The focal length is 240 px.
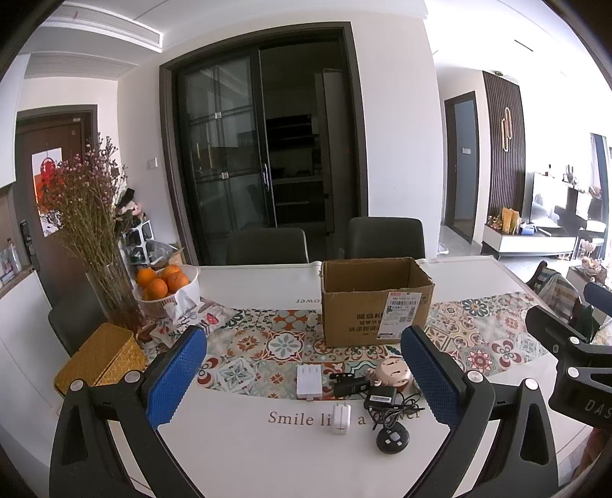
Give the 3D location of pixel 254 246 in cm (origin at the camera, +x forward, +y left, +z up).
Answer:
(101.1, 21.5, 6.3)

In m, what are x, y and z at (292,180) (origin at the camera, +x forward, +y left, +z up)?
(3.444, 0.174, 1.215)

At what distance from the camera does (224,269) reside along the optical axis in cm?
95.8

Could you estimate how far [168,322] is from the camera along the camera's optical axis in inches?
20.66

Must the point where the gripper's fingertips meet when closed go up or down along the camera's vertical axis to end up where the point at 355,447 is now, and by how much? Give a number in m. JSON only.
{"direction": "down", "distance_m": 0.274}

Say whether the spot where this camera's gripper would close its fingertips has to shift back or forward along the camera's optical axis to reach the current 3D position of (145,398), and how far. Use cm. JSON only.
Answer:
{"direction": "back", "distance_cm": 7.4}

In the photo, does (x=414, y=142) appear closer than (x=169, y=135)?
Yes

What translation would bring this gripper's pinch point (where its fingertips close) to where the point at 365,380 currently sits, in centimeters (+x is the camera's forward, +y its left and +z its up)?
(26.3, -11.8, -19.2)

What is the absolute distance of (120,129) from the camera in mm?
1458

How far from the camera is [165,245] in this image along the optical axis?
71.34 inches

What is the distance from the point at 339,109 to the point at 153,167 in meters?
1.62

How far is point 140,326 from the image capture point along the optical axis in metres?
0.57

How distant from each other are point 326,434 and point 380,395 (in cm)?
11.7

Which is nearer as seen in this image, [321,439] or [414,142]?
[321,439]

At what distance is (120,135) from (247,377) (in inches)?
94.77

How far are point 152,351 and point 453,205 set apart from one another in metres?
4.25

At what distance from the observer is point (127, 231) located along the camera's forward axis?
165.5 cm

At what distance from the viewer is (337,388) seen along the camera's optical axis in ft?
1.27

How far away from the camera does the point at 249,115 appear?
1.52 metres

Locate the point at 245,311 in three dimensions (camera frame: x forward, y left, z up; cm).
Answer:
(67.8, 17.4, -15.3)

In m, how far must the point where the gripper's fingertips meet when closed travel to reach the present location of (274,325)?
0.51

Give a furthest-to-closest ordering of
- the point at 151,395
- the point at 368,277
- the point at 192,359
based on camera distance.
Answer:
1. the point at 368,277
2. the point at 192,359
3. the point at 151,395

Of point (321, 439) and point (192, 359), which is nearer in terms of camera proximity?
point (192, 359)

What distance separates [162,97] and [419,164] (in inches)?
83.69

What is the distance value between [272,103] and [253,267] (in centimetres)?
315.4

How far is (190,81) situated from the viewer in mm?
1374

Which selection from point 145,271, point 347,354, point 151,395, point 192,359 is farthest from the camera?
point 145,271
